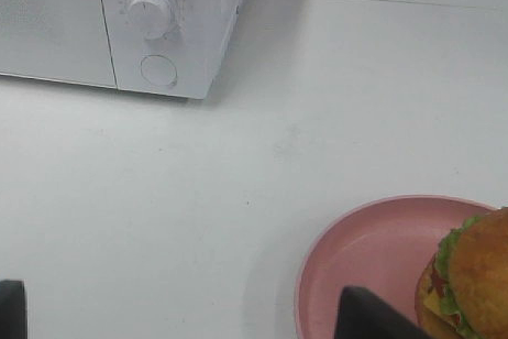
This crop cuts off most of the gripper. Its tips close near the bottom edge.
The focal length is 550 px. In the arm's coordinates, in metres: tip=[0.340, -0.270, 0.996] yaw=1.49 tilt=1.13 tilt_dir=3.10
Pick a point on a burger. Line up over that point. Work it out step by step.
Burger: pixel (492, 290)
Where the gripper would land: below the picture
Error right in the picture ≈ 0.147 m
Error up in the picture ≈ 0.091 m
Picture right, in the arm's axes = (cos(yaw), sin(yaw)) = (cos(1.49), sin(1.49)) = (0.081, 0.997)
Picture up, in the arm's axes = (-sin(yaw), cos(yaw)) = (-0.997, 0.081)
Move = error right * picture right + error up * picture up = 0.147 * (0.081, 0.997) + 0.091 * (-0.997, 0.081) = (-0.079, 0.154) m
Target = tip + move = (0.340, -0.270) + (-0.079, 0.154) = (0.261, -0.116) m
Distance to move = sqrt((-0.079)^2 + 0.154^2) = 0.173 m
Lined up before moving (within 0.02 m)? 0.173 >= 0.02, so no
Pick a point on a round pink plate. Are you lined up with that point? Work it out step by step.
Round pink plate: pixel (362, 276)
Where the gripper would land: below the picture
Error right in the picture ≈ 0.113 m
Error up in the picture ≈ 0.160 m
Picture right, in the arm's axes = (cos(yaw), sin(yaw)) = (cos(1.49), sin(1.49)) = (0.081, 0.997)
Picture up, in the arm's axes = (-sin(yaw), cos(yaw)) = (-0.997, 0.081)
Move = error right * picture right + error up * picture up = 0.113 * (0.081, 0.997) + 0.160 * (-0.997, 0.081) = (-0.150, 0.126) m
Target = tip + move = (0.340, -0.270) + (-0.150, 0.126) = (0.190, -0.144) m
Distance to move = sqrt((-0.150)^2 + 0.126^2) = 0.196 m
Lined up (within 0.02 m)? 0.196 >= 0.02, so no
